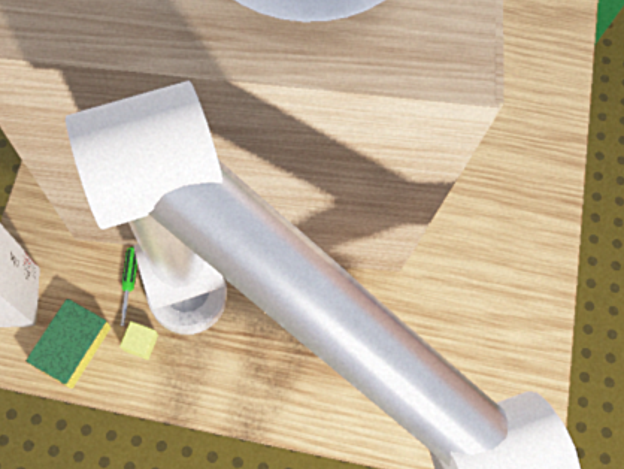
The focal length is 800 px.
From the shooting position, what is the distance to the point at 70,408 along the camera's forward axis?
5.986 feet

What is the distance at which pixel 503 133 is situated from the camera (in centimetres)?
114.4

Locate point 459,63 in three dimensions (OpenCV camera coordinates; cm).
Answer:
(11.7, -13.7, 64.3)

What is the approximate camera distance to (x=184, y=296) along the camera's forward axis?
892mm

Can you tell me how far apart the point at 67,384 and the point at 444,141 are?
21.76 inches

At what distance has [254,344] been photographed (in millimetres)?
1024

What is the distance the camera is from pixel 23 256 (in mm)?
959

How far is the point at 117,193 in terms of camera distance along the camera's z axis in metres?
0.491

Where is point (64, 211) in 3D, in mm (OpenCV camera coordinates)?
(-295, -28, 948)

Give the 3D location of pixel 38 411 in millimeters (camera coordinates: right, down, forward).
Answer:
(-624, 403, 1817)

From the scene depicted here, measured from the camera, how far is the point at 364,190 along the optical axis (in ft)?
2.666

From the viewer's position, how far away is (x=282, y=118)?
26.68 inches

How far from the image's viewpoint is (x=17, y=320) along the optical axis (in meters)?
0.978
